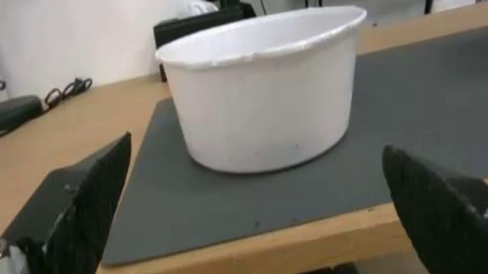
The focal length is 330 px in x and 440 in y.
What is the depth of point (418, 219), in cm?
10.3
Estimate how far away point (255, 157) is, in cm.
31.0
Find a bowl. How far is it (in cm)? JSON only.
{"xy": [263, 95], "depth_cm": 28.3}
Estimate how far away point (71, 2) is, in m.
0.813
